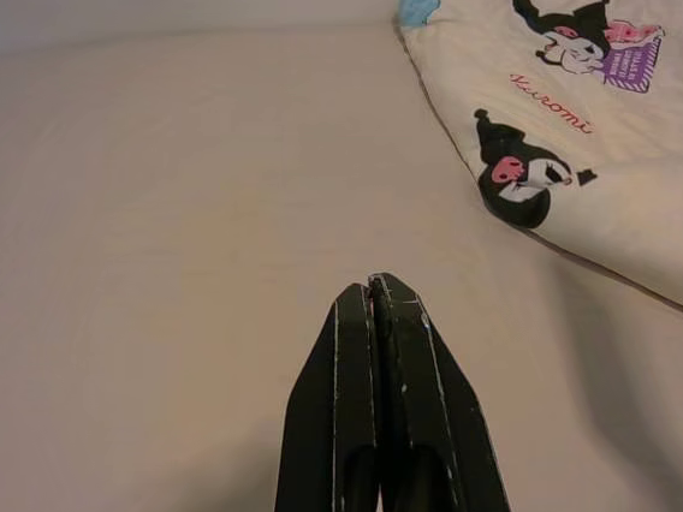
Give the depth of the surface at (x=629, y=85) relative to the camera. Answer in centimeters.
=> 75.1 cm
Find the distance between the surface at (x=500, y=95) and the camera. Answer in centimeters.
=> 68.3 cm
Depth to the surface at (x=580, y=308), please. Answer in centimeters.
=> 52.5 cm
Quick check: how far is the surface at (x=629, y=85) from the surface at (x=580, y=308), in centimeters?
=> 42.9 cm
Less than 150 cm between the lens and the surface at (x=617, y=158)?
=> yes
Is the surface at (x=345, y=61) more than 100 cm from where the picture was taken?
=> no
